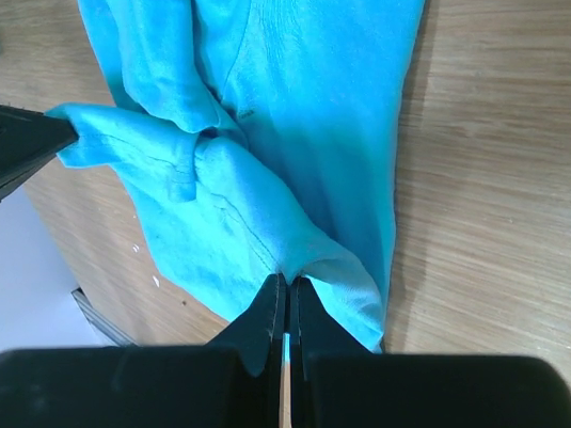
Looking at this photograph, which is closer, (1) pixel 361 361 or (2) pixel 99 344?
(1) pixel 361 361

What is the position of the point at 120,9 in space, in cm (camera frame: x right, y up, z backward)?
(-7.8, 9.6, -20.1)

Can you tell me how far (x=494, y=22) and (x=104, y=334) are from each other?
873 millimetres

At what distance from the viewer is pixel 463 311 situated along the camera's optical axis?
0.19 metres

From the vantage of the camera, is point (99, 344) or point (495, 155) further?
point (99, 344)

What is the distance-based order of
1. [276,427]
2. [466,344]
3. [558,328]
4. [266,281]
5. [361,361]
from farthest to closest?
[466,344] > [558,328] > [266,281] > [276,427] > [361,361]

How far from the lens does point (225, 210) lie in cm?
23.3

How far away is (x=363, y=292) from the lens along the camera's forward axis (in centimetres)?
17.5

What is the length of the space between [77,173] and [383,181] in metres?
0.38

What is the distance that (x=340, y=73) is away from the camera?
0.16m

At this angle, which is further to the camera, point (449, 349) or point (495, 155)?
point (449, 349)

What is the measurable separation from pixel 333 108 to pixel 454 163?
5.2 centimetres

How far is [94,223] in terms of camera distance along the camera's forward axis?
0.50m

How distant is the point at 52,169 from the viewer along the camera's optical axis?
494 millimetres

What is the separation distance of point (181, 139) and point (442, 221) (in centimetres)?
13.0

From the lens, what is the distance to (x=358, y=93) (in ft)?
0.52

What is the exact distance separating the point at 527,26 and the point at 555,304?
0.336 ft

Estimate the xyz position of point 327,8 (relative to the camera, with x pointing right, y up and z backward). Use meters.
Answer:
(0.015, 0.073, -0.149)

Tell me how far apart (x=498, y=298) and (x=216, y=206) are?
15.0 centimetres

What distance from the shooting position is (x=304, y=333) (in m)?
0.09

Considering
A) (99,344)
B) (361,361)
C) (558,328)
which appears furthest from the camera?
(99,344)

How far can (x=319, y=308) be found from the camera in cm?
10.3

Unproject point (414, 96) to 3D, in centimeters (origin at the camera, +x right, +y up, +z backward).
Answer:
(4.7, 4.3, -15.2)
